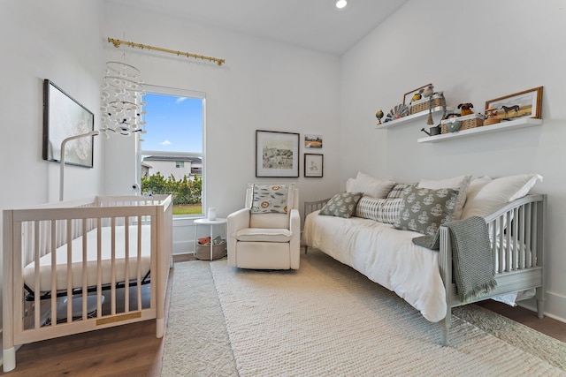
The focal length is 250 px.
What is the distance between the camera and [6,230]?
118 centimetres

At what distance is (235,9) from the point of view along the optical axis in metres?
3.00

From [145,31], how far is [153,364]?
3465 millimetres

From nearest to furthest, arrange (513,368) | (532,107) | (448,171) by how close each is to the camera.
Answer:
1. (513,368)
2. (532,107)
3. (448,171)

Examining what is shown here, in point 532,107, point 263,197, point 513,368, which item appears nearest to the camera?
point 513,368

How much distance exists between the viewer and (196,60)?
3266mm

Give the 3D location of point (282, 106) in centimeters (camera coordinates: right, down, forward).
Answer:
(-1, -123, 374)

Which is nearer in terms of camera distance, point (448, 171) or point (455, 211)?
point (455, 211)

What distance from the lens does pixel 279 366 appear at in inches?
49.8

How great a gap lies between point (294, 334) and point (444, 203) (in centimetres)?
141

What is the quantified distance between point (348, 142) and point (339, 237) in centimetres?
197

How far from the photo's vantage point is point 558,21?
5.69 feet

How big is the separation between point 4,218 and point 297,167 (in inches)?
123

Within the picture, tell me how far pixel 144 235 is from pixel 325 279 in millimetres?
1630

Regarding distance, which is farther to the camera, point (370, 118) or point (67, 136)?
point (370, 118)

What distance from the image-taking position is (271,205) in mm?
3010

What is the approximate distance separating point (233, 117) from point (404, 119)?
7.08 feet

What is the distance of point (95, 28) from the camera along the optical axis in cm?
262

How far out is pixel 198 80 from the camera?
3285mm

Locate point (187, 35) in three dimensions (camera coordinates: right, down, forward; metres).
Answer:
(-1.24, -1.97, 3.21)

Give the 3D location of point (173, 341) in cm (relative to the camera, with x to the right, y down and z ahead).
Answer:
(-64, 90, 147)

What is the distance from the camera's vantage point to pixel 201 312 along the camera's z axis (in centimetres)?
180

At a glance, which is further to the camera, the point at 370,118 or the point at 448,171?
the point at 370,118
